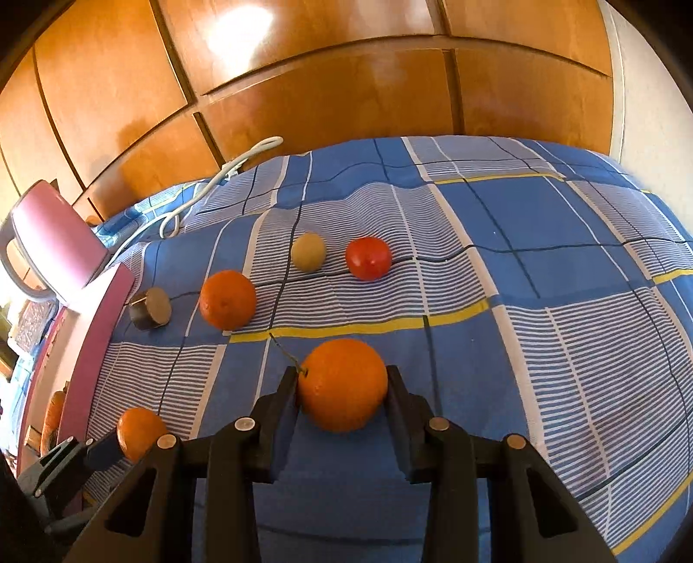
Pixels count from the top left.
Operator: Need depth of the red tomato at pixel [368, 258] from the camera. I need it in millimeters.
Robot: 158 mm.
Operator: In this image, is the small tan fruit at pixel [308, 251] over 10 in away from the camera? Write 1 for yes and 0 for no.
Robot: 0
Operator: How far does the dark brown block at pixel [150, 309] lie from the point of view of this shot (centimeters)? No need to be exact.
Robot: 18 cm.
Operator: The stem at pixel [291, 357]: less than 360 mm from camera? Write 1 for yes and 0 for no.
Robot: 1
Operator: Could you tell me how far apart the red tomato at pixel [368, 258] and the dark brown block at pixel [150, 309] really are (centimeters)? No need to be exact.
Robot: 17 cm.
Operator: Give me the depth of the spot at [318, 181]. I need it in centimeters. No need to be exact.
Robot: 28 cm.
